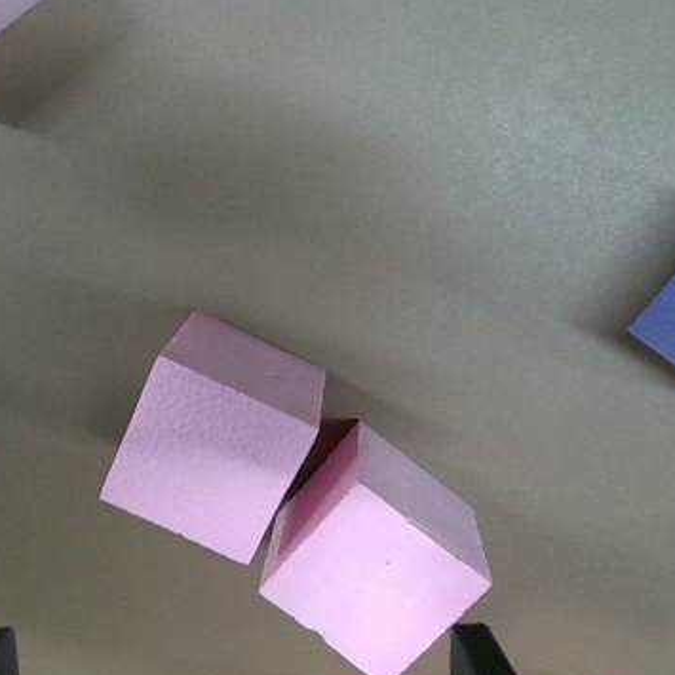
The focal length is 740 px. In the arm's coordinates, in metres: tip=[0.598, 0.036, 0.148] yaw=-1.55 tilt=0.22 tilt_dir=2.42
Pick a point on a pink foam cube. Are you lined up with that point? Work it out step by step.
Pink foam cube: pixel (223, 430)
Spot straight below the gripper: (287, 472)
Offset right in the image: about -0.022 m
Offset up in the image: about 0.014 m
Image right, in the arm's axes = (cos(yaw), sin(yaw)) = (cos(-1.55), sin(-1.55)) = (0.021, -1.000)
Image up, in the arm's axes = (-sin(yaw), cos(yaw)) = (1.000, 0.021)
Move = offset right * image right + offset up * image up = -0.022 * (0.021, -1.000) + 0.014 * (1.000, 0.021) = (0.014, 0.022) m
Goal = tip + move = (0.598, 0.036) + (0.014, 0.022) = (0.612, 0.058) m
Length of the move = sqrt(0.014^2 + 0.022^2) = 0.026 m
Lined up (within 0.02 m)? 0.026 >= 0.02, so no
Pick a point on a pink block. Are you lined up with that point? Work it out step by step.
Pink block: pixel (375, 556)
Spot straight below the gripper: (287, 472)
Offset right in the image: about 0.030 m
Offset up in the image: about -0.032 m
Image right, in the arm's axes = (cos(yaw), sin(yaw)) = (cos(-1.55), sin(-1.55)) = (0.021, -1.000)
Image up, in the arm's axes = (-sin(yaw), cos(yaw)) = (1.000, 0.021)
Move = offset right * image right + offset up * image up = 0.030 * (0.021, -1.000) + (-0.032) * (1.000, 0.021) = (-0.031, -0.031) m
Goal = tip + move = (0.598, 0.036) + (-0.031, -0.031) = (0.567, 0.005) m
Length of the move = sqrt((-0.031)^2 + (-0.031)^2) = 0.044 m
Lined up (within 0.02 m)? 0.044 >= 0.02, so no
